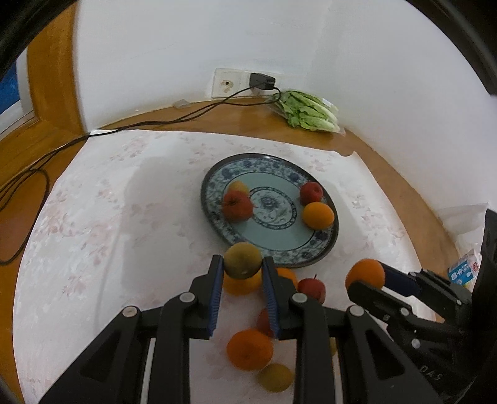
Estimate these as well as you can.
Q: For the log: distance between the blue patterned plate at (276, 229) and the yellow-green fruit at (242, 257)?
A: 11.0 centimeters.
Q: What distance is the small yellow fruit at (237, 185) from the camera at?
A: 21.3 centimeters.
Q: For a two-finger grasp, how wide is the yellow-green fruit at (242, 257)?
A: 2.3 centimeters.
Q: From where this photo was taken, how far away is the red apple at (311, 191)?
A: 22.8 centimeters.
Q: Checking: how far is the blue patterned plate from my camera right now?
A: 21.3 centimeters.
